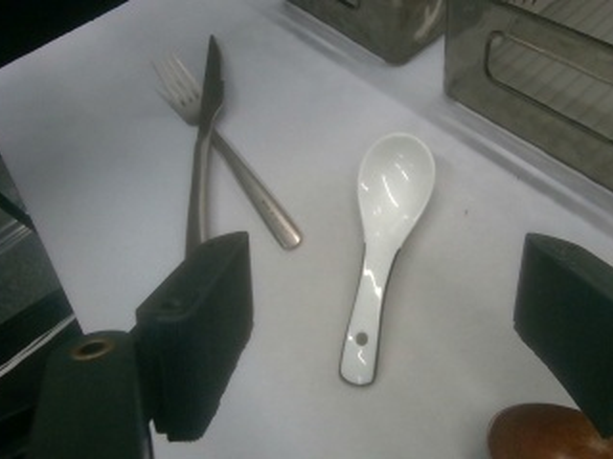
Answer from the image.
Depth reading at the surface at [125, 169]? 0.303m.
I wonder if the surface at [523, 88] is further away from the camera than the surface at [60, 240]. Nope.
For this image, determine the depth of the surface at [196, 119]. 0.309m.
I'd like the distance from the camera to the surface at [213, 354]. 0.075m.
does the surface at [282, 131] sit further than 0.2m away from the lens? Yep.
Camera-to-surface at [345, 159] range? 0.262m.
